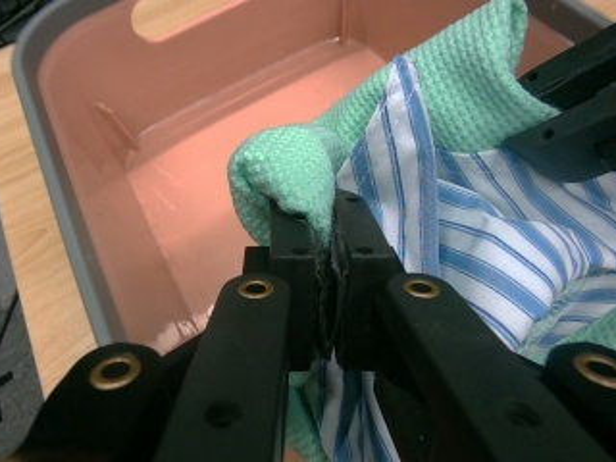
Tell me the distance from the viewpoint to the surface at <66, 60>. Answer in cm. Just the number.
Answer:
19.1
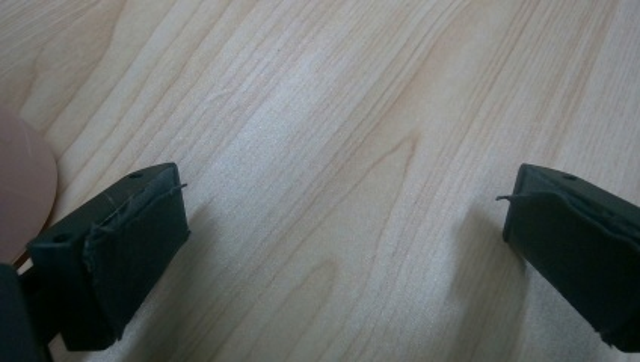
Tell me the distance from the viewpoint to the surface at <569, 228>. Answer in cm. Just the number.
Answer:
6.6
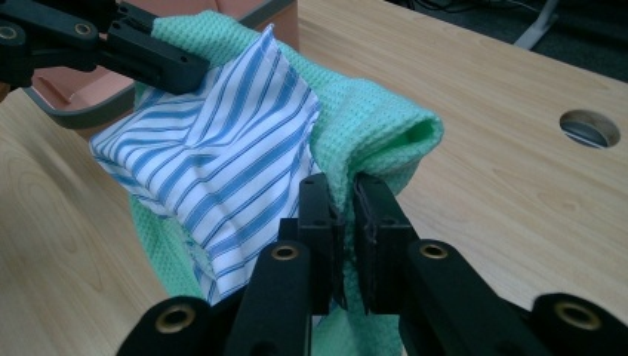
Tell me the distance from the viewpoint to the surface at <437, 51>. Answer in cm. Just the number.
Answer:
38.2
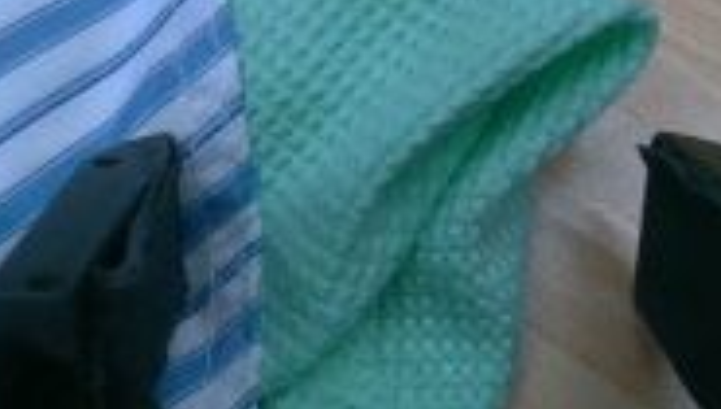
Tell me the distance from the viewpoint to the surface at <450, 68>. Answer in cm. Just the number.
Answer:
9.1
